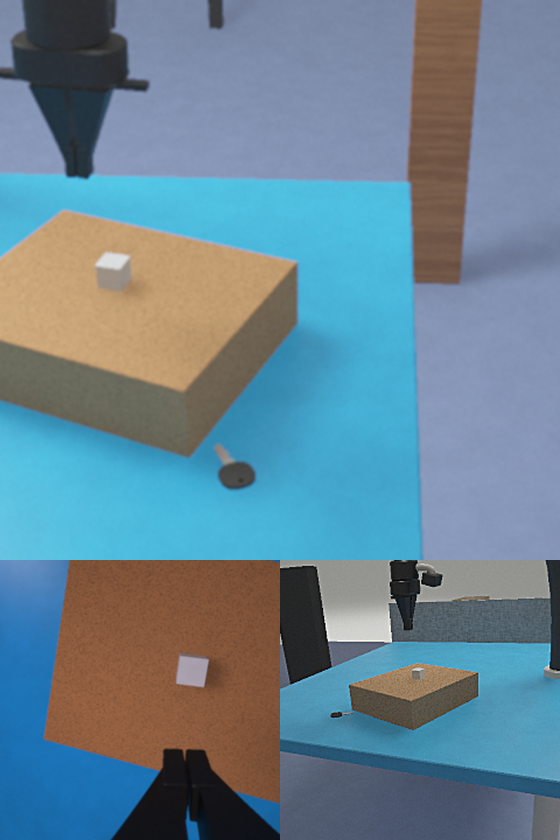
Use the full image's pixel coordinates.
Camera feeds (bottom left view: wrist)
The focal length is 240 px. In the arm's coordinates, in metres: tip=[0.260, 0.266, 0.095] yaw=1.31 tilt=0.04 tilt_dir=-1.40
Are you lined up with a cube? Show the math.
Cube: at (191, 670)
Where the gripper would land: (178, 693)
Error right in the picture ~ 0.009 m
Error up in the picture ~ 0.026 m
Picture right, in the arm's axes = (cos(yaw), sin(yaw)) = (cos(1.31), sin(1.31)) = (0.258, 0.966)
Picture up, in the arm's axes = (-sin(yaw), cos(yaw)) = (-0.966, 0.258)
Move = error right * picture right + error up * picture up = 0.009 * (0.258, 0.966) + 0.026 * (-0.966, 0.258) = (-0.023, 0.015) m
New position = tip + move = (0.260, 0.266) + (-0.023, 0.015) = (0.237, 0.281) m
Distance to move = sqrt((-0.023)**2 + 0.015**2) = 0.027 m
Lined up (within 0.02 m)? 0.027 >= 0.02, so no
